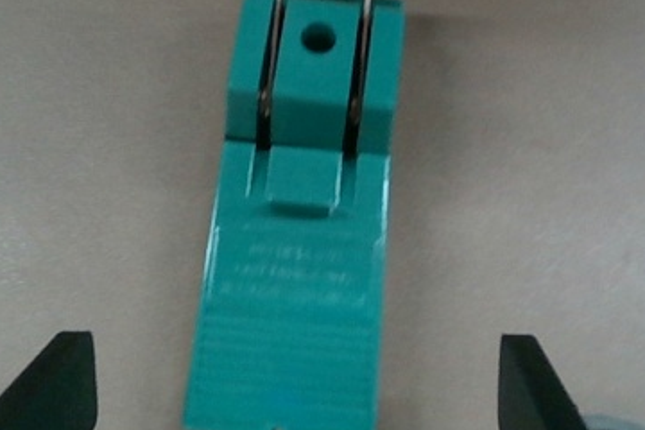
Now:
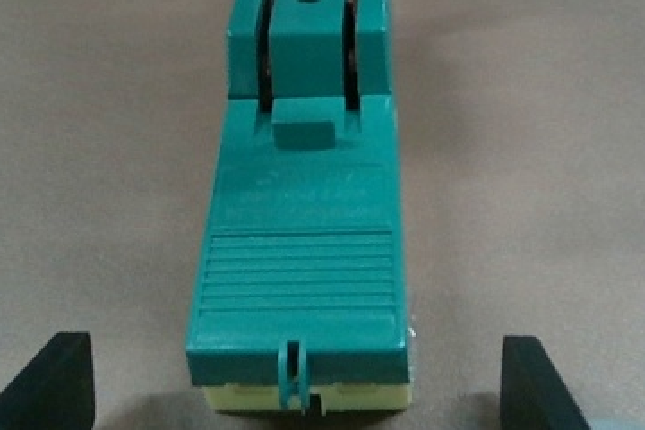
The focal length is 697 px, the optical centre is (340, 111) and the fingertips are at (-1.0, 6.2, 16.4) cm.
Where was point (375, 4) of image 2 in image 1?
[385, 71]
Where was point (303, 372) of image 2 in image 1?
out of view
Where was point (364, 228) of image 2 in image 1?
[345, 318]
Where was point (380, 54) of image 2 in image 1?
[385, 126]
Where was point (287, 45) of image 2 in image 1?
[289, 105]
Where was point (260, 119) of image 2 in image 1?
[257, 165]
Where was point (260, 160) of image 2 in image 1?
[254, 224]
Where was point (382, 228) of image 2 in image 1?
[362, 320]
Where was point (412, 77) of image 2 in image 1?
[412, 67]
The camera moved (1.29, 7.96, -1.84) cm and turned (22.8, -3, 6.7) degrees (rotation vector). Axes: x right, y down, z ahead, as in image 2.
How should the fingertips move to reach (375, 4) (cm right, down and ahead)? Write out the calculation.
Match in image 1: (385, 71)
Lens distortion: small
Without the rotation = (385, 71) rotated by (-22.8, 3, -6.7) degrees = (438, 350)
Shift in y = 350 − 4 = 346 px
Pixels from centre = 350 − 111 = 239 px
Depth = (focal length × move down − pixels from centre × move ahead) / shift = (697 × 7.96 − 239 × (-1.84)) / 346 = (5548.12 − (-439.76)) / 346 = 5987.88 / 346 = 17.3 cm
Right of the camera = (x − centre x) × depth / focal length = (375 − 340) × 17.3 / 697 = 0.9 cm
Down from the camera = (y − centre y) × depth / focal length = (4 − 111) × 17.3 / 697 = -2.7 cm
From the fingertips = (right, down, depth) − fingertips = (0.9, -2.7, 17.3) − (-1.0, 6.2, 16.4) = (1.9, -8.9, 0.9) cm
Between the fingers? no
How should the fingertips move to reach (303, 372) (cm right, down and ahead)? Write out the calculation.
Match in image 1: out of view, so can't triangulate
Estimated depth ≈ 12.8 cm
Right of the camera = (x − centre x) × depth / focal length = (303 − 340) × 12.8 / 697 = -0.7 cm
Down from the camera = (y − centre y) × depth / focal length = (372 − 111) × 12.8 / 697 = 4.8 cm
From the fingertips = (right, down, depth) − fingertips = (-0.7, 4.8, 12.8) − (-1.0, 6.2, 16.4) = (0.3, -1.4, -3.6) cm
Between the fingers? maybe
